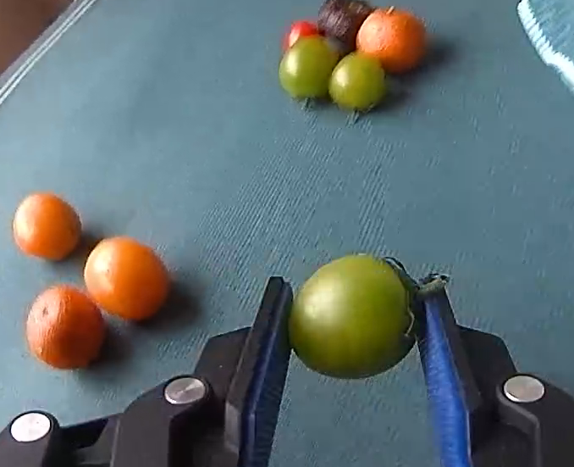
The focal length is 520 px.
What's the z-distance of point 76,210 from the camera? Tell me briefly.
About 31.1cm from the camera.
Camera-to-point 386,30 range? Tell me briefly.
26.5cm or so.
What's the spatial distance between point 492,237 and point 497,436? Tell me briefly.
It's about 14.2cm.
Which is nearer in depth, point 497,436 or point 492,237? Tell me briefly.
That's point 497,436.
